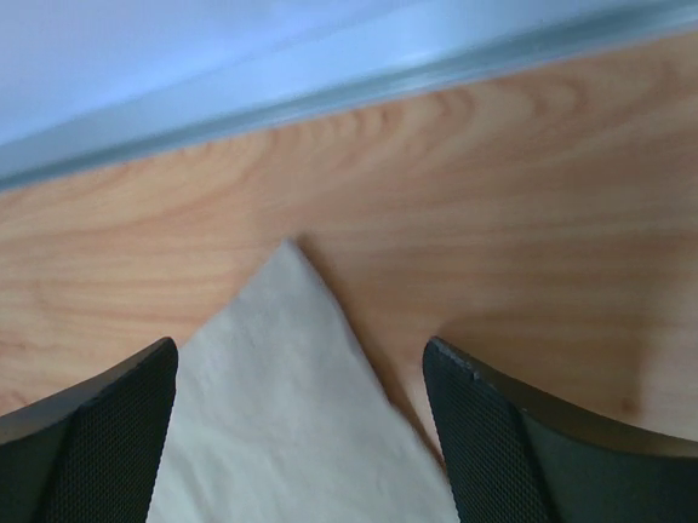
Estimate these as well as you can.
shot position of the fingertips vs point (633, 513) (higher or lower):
higher
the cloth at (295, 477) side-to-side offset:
0.3 cm left
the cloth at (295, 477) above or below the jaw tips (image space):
below
